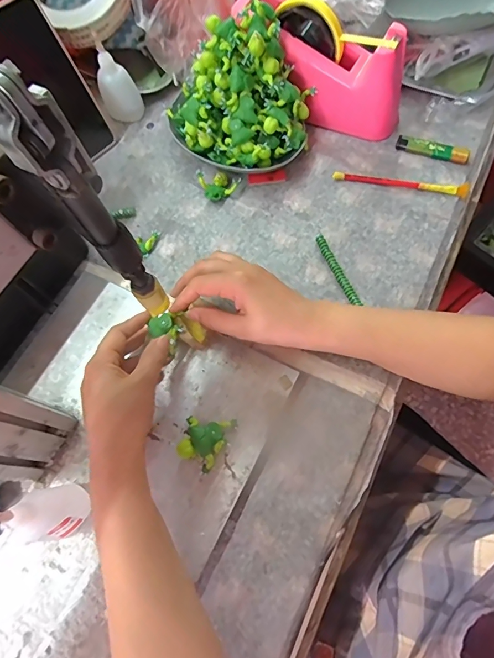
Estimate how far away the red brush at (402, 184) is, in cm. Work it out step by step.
Edges: (333, 179), (469, 191)
True size parallel to the image plane ~ 15.3 cm
Size in the image = sqrt((469 - 333)**2 + (191 - 179)**2) = 137 px
Focal length ~ 420 px
Depth = focal length * true size / size in the image = 420 * 15.3 / 137 = 46.9 cm
